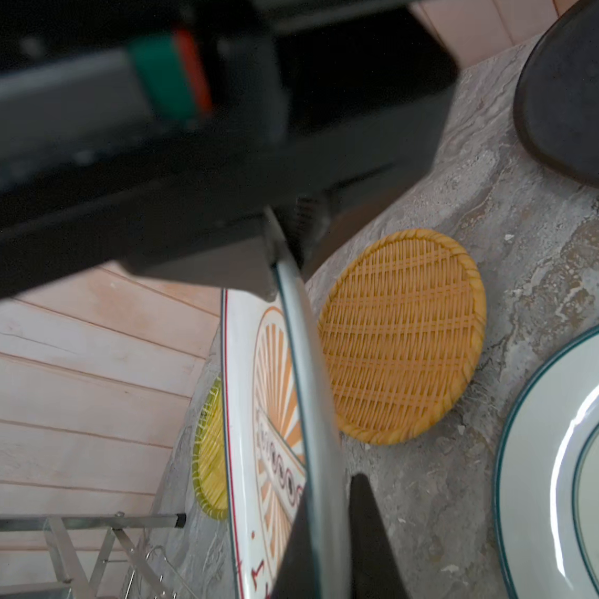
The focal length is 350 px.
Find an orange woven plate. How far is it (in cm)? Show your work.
Position in the image: (404, 313)
Endpoints: (387, 236), (425, 430)
Size in the image = √((425 − 387)² + (430 − 236)²) = 198 px
Actual size ≈ 16.9 cm
Distance from the camera = focal length × actual size / size in the image = 350 × 16.9 / 198 = 29.9 cm
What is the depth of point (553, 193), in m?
0.261
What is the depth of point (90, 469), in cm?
50.4
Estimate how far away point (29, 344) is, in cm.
46.2
